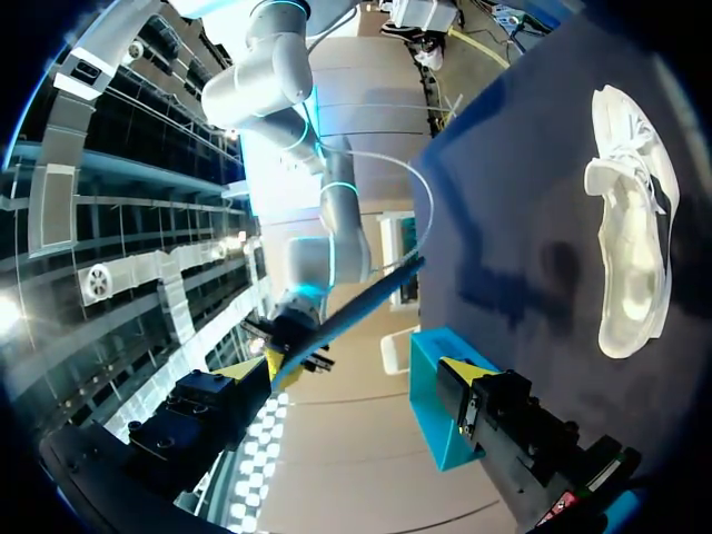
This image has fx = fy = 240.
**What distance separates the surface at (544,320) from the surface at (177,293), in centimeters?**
About 564 cm

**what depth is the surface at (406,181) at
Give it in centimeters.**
About 213 cm

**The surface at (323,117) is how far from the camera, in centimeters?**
About 184 cm

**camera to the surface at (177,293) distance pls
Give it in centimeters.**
About 407 cm

